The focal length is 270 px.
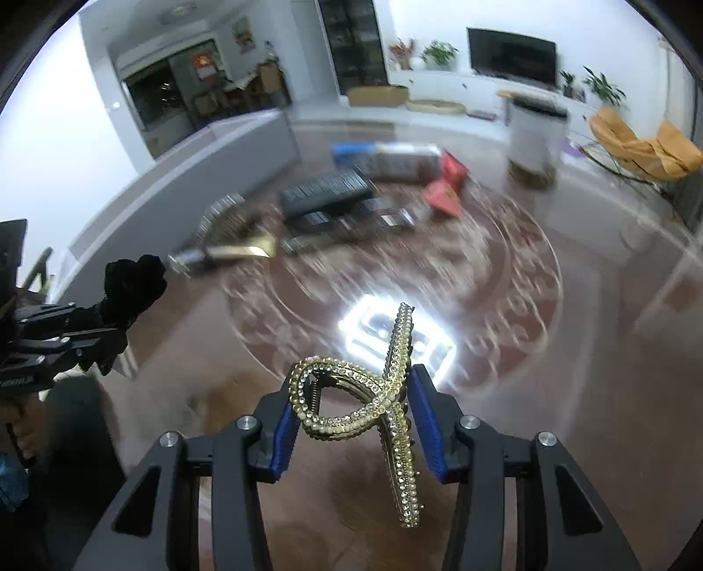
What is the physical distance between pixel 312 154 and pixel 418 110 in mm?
2414

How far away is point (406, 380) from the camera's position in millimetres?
106

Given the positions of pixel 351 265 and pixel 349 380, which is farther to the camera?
pixel 351 265

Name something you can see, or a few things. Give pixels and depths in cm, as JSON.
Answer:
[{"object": "gold tube", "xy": [229, 254], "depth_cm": 28.5}, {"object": "blue-and-white box", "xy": [387, 157], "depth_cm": 31.7}, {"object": "glittery clip", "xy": [218, 217], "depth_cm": 27.5}, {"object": "black box", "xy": [327, 193], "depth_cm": 27.9}, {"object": "scrunchie", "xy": [132, 283], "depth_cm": 12.7}]

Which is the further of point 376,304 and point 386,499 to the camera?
point 376,304

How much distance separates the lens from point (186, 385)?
0.20 metres

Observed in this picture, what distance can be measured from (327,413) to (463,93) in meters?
3.02

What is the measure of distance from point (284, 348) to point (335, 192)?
6.80 inches

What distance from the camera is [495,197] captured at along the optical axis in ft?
0.94

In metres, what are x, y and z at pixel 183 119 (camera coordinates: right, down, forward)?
(-3.342, -3.542, 3.553)

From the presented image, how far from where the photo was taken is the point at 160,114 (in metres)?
3.13

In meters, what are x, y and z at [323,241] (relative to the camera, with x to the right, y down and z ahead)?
(-0.034, -0.064, 0.280)

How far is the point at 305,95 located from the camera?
3.55 metres

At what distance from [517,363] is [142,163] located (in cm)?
381.3

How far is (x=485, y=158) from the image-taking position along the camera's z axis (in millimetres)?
356

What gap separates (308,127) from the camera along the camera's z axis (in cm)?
60.1

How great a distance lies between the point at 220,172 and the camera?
340 mm

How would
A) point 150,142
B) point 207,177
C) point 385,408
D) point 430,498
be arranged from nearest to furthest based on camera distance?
point 385,408 < point 430,498 < point 207,177 < point 150,142
